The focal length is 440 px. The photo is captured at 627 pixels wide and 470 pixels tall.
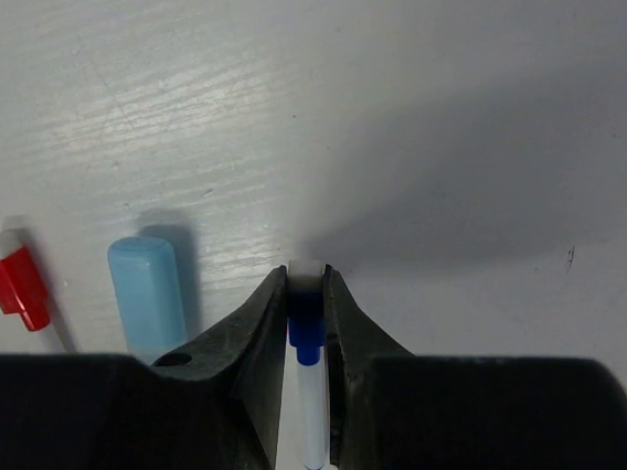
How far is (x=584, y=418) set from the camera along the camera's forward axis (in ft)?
0.103

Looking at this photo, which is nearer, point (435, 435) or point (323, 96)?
point (435, 435)

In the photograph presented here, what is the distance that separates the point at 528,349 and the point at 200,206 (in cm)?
13.5

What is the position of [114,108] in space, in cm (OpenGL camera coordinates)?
(-6.6, 4.2, -14.4)

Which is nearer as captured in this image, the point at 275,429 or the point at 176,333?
the point at 275,429

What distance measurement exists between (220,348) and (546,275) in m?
0.124

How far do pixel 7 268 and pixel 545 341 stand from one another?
204mm

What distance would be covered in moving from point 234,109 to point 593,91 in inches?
4.41

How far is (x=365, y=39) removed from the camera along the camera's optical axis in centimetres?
12.9

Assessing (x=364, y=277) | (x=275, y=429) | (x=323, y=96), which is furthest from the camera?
(x=364, y=277)

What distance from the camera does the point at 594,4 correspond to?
0.120 m

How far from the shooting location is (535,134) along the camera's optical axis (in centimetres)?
13.5

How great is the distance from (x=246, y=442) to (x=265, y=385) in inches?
0.73

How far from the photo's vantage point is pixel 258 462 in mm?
85

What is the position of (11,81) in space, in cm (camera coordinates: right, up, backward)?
(-10.0, 5.1, -14.3)

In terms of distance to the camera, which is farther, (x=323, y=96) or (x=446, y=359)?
(x=323, y=96)

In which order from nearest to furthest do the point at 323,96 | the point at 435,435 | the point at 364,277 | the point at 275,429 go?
the point at 435,435 → the point at 275,429 → the point at 323,96 → the point at 364,277

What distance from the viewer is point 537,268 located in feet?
0.501

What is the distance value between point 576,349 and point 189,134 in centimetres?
16.3

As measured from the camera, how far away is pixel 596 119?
0.433 feet

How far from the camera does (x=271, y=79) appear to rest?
0.136 metres

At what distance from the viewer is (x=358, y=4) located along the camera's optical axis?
126mm

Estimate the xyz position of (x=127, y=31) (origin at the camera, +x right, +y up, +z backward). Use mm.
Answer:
(-58, 64, -134)
